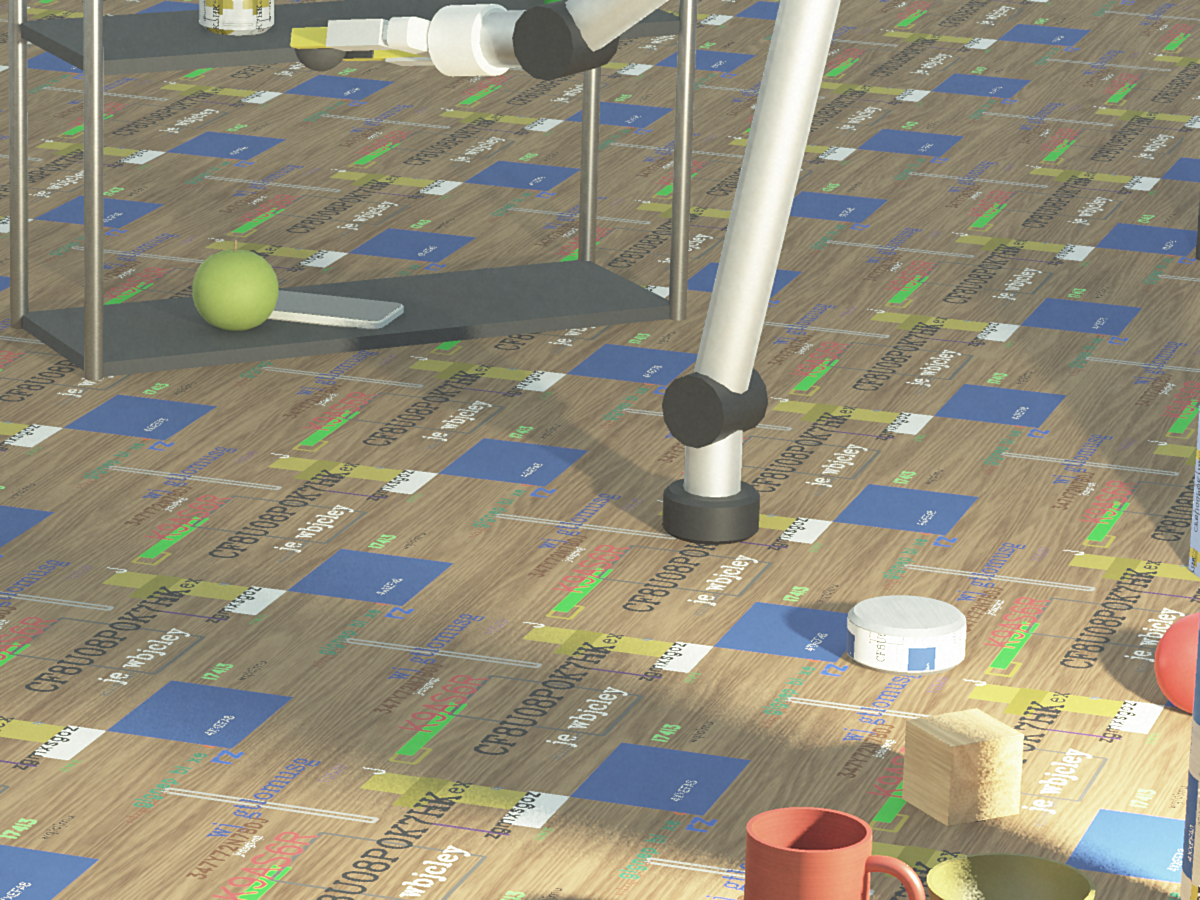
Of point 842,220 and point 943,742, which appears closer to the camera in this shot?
point 943,742

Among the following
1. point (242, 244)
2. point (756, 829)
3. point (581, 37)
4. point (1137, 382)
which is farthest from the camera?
point (242, 244)

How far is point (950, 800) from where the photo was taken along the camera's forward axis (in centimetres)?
297.8

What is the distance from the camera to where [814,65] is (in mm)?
3429

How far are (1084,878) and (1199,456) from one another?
0.764 m

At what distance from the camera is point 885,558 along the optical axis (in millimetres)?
3533

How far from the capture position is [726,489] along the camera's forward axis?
3.557 meters

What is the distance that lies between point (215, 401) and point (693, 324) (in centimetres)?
51.2

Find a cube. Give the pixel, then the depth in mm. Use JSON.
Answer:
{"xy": [962, 767], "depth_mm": 2976}

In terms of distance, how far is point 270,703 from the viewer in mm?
3173

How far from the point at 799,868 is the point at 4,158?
7.393ft

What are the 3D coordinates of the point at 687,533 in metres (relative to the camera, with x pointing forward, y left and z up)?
(3.553, -0.068, -0.065)

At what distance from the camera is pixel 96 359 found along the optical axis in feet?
12.960

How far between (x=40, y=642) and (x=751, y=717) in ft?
1.703

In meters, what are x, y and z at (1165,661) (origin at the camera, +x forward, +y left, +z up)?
(3.186, -0.393, -0.147)

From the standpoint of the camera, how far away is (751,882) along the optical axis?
8.967 feet

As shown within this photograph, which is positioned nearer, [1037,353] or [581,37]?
[581,37]

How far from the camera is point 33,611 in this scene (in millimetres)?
3350
